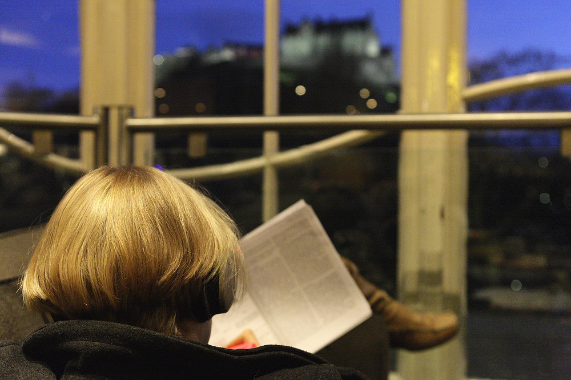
### Looking at the brown leather boot, how wide is it? Answer in m.
0.11

### How far would I have to move to get from the brown leather boot at x=406, y=318 to the vertical metal post at x=101, y=136 in a straight line? Answer in m.
0.98

### Estimate depth: the vertical metal post at x=101, y=136. Answer in m.
2.13

